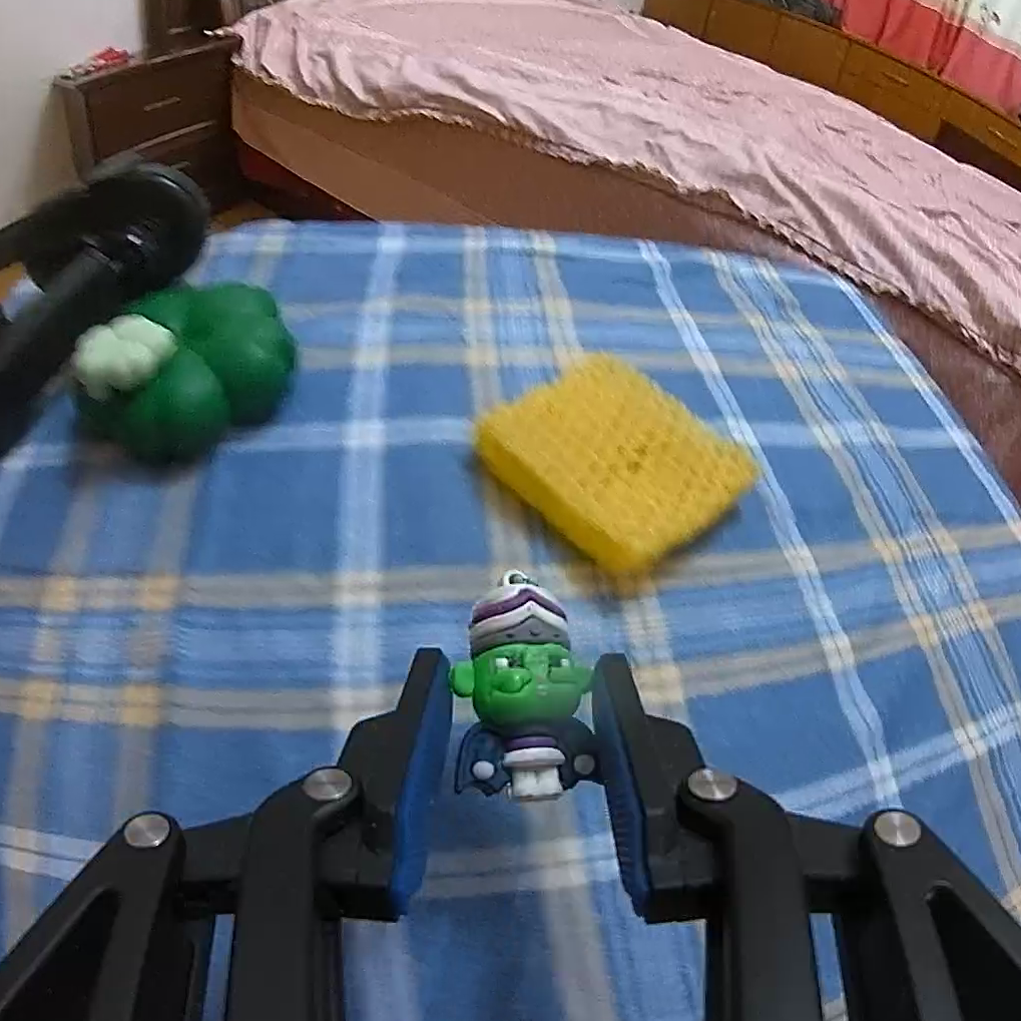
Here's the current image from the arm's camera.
By my estimate, the green clover-shaped toy is 0.192 metres from the camera.
The small green-faced figurine is at a depth of 0.108 metres.
The distance between the lens and the blue plaid tablecloth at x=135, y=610 is 0.161 metres.
The width across the yellow gridded block works out to 0.080 metres.
Out of the yellow gridded block and the pink cover, closest to the camera is the yellow gridded block.
